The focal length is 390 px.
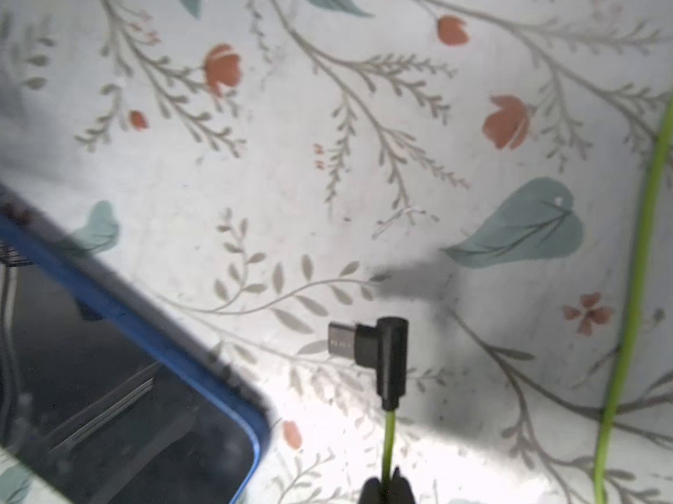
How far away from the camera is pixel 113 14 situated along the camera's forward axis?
0.404 ft

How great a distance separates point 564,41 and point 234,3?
3.28 inches

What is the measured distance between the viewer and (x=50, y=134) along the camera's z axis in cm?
13.5

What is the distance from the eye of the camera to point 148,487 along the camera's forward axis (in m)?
0.132

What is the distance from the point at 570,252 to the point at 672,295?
0.084 ft

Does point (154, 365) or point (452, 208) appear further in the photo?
point (154, 365)

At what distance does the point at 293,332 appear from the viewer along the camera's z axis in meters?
0.117

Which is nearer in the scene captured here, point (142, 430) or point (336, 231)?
point (336, 231)

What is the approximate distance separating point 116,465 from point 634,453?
0.157 m

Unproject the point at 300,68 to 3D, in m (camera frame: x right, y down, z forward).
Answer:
(-0.008, -0.044, 0.107)

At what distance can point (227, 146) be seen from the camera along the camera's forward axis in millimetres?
117

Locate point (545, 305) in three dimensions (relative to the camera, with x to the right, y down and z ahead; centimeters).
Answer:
(5.4, 1.3, 9.3)

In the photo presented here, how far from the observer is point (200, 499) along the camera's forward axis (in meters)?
0.126

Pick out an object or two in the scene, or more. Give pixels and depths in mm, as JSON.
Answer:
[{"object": "blue-edged phone", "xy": [80, 372], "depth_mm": 134}]

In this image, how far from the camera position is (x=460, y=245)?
9.9 cm

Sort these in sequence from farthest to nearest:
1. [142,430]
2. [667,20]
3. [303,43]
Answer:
[142,430] → [303,43] → [667,20]

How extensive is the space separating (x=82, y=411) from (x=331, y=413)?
82 millimetres

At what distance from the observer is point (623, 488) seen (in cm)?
9.1
